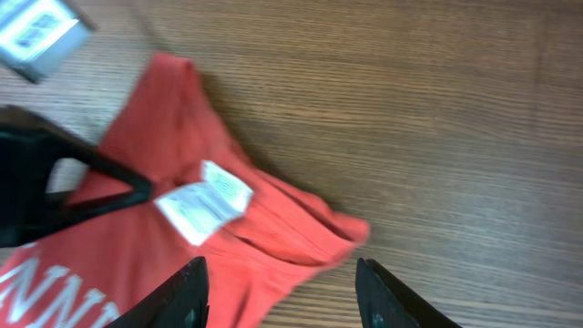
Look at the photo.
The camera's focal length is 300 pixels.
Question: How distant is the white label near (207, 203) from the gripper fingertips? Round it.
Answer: 13 centimeters

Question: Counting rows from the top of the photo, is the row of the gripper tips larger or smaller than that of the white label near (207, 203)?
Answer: Larger

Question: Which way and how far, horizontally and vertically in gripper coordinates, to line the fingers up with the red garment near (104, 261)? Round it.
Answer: 13 centimeters to the left, 8 centimeters down

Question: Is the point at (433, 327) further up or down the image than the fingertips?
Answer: Down

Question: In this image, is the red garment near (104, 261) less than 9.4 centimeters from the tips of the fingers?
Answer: No

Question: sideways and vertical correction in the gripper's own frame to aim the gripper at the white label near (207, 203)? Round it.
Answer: 6 centimeters to the left, 4 centimeters down

